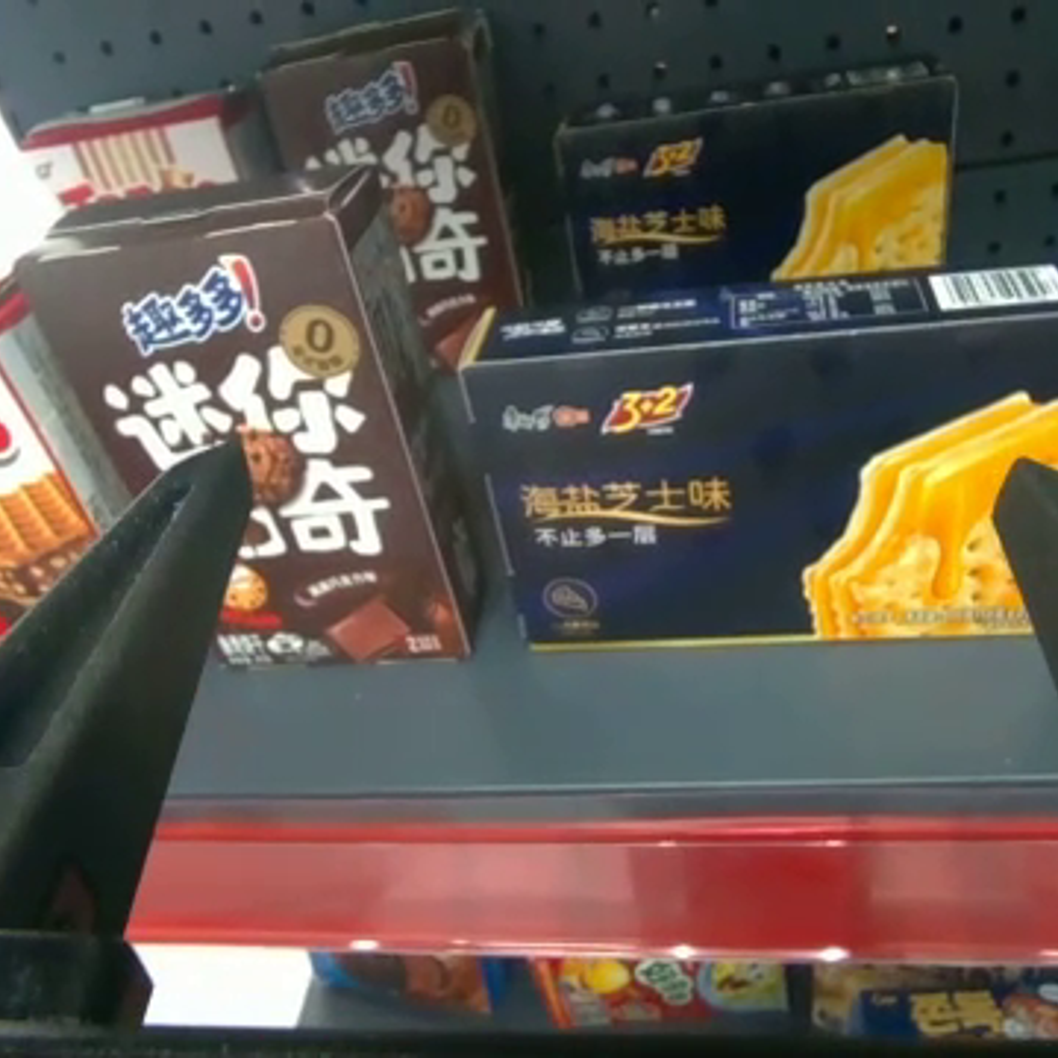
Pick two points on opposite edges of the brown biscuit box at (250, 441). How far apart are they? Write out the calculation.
Real span ≈ 14.4 cm
Endpoints: (196, 192), (298, 663)
Span in the image = √((298 − 196)² + (663 − 192)²) = 482 px
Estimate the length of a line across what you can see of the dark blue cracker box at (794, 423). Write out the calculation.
Real span ≈ 10.4 cm
Endpoints: (786, 287), (808, 639)
Span in the image = √((808 − 786)² + (639 − 287)²) = 353 px
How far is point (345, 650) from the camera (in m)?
0.309
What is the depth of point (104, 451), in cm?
27.3
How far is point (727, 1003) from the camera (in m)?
0.598
